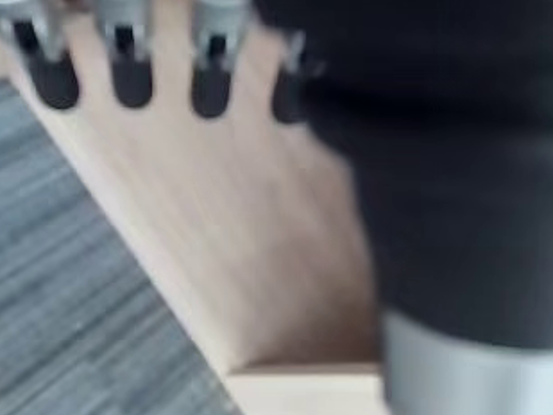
Assess if the surface at column 83, row 31 is at a larger distance from the camera than the surface at column 238, row 81. Yes or no?
No.
Give me the depth of the surface at column 145, row 194.
I'd estimate 59.9 cm.
Which is nearer to the camera, would you say: the surface at column 111, row 104 or the surface at column 349, row 398?
It looks like the surface at column 349, row 398 is nearer.
Under 40 cm from the camera, the surface at column 364, row 272? Yes or no?
No.
I'm checking: the surface at column 92, row 211 further than 100 cm from the camera? Yes or no?
No.
